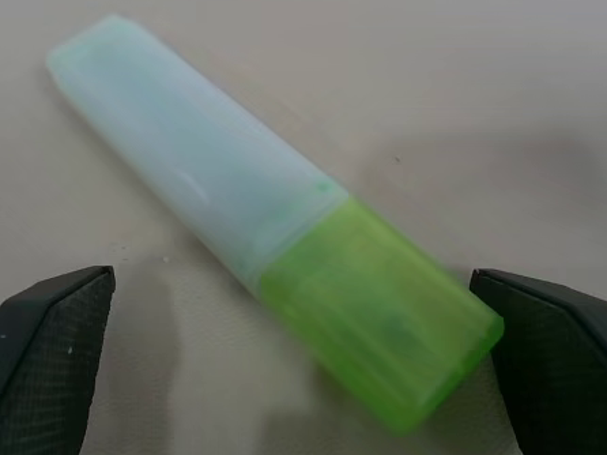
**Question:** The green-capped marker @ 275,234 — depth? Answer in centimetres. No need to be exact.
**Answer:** It's roughly 9cm from the lens.

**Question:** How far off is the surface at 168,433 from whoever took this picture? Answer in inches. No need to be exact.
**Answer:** Approximately 4in.

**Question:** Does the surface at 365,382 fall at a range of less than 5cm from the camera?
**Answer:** No.

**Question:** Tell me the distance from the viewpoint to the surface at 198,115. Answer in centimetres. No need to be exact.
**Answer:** The camera is 11cm from the surface at 198,115.

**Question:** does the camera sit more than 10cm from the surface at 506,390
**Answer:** No.

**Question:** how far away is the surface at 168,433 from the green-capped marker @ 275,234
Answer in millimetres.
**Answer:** The distance is about 39mm.

